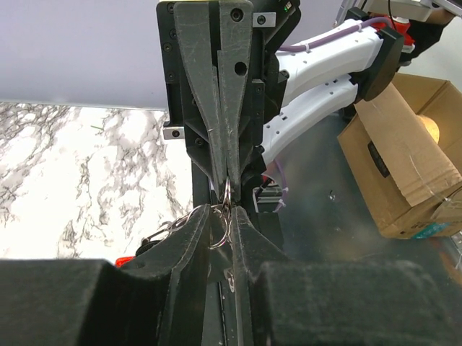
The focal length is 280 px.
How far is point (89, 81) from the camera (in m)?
0.649
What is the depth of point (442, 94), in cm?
62.8
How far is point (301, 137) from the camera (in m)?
0.714
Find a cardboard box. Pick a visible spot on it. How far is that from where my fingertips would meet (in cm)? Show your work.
Where the fingertips would meet: pixel (220, 212), depth ≈ 14.9 cm
Cardboard box: pixel (408, 176), depth ≈ 47.3 cm
Forward = object depth − fingertip depth = 47.3 − 14.9 = 32.4 cm
Right of the fingertips ≈ 30.2 cm
Down from the fingertips ≈ -1.8 cm
Total distance = √(forward² + right² + down²) = √(32.4² + 30.2² + (-1.8)²) = 44.3 cm
